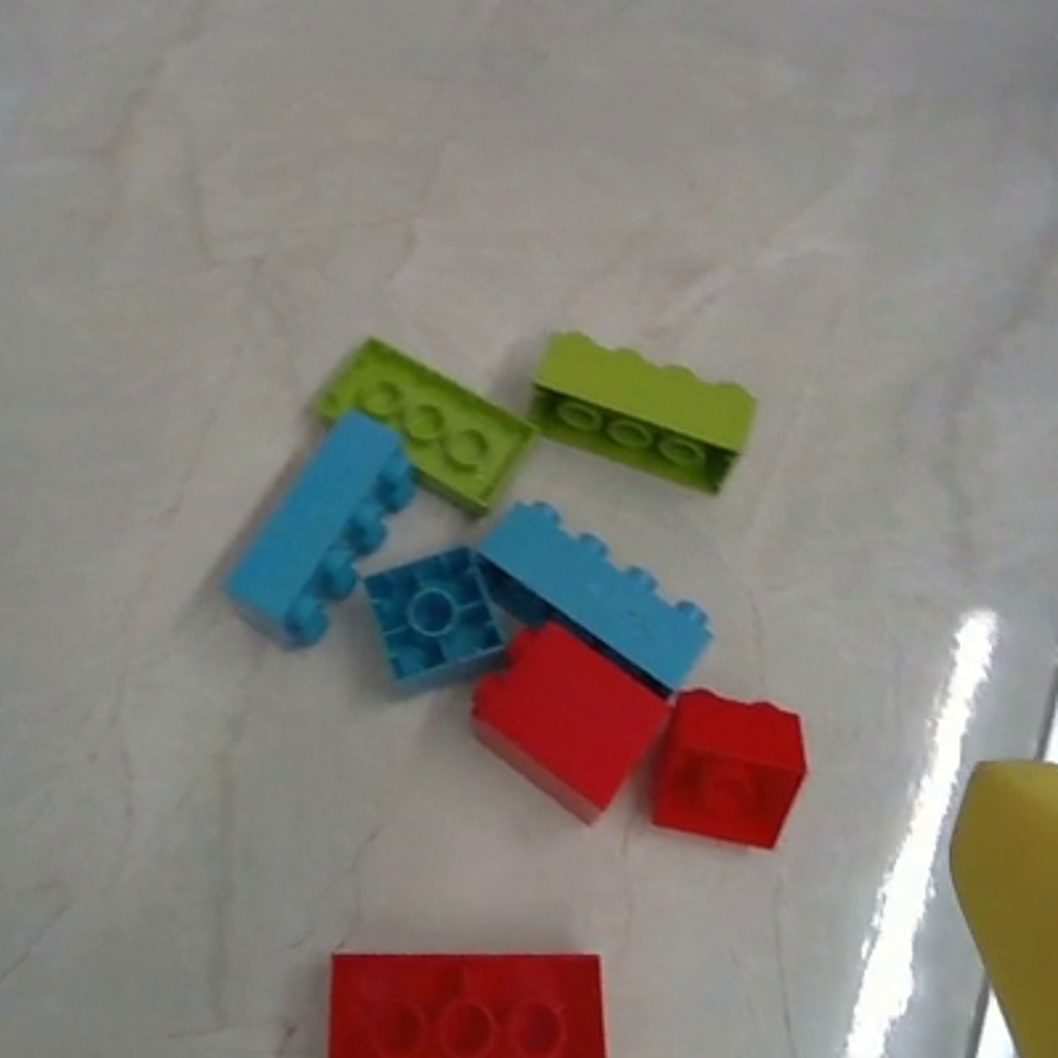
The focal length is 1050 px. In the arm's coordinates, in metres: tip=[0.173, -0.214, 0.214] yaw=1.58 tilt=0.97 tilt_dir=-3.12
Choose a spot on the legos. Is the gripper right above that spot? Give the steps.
Legos: at (597, 589)
Going straight down, the gripper lands at: (449, 948)
Error right in the picture ≈ 0.042 m
Error up in the picture ≈ 0.083 m
Picture right, in the arm's axes = (cos(yaw), sin(yaw)) = (cos(1.58), sin(1.58)) = (-0.009, 1.000)
Picture up, in the arm's axes = (-sin(yaw), cos(yaw)) = (-1.000, -0.009)
Move = error right × picture right + error up × picture up = 0.042 × (-0.009, 1.000) + 0.083 × (-1.000, -0.009) = (-0.083, 0.041) m
Target = tip + move = (0.173, -0.214) + (-0.083, 0.041) = (0.090, -0.173) m
Distance to move = √((-0.083)² + 0.041²) = 0.093 m
Lined up (within 0.02 m)? 0.093 ≥ 0.02, so no
